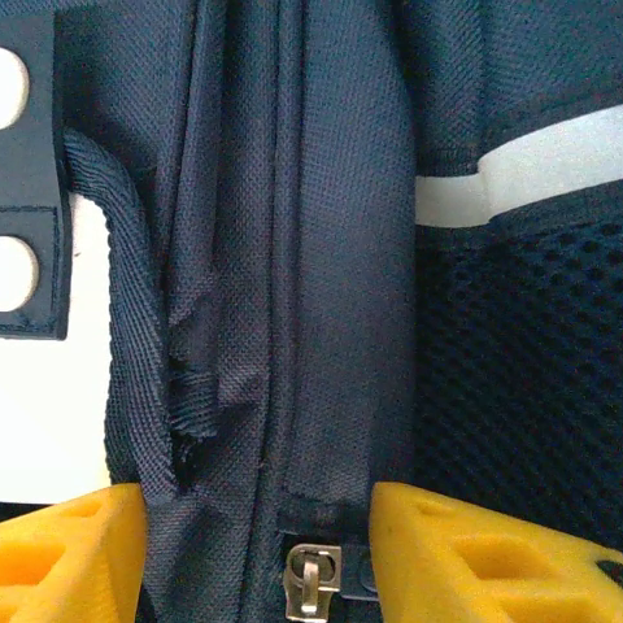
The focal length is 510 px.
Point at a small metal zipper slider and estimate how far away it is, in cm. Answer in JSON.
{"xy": [314, 565], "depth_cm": 9.0}
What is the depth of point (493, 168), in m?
0.09
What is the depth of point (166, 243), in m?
0.09
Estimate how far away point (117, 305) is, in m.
0.09
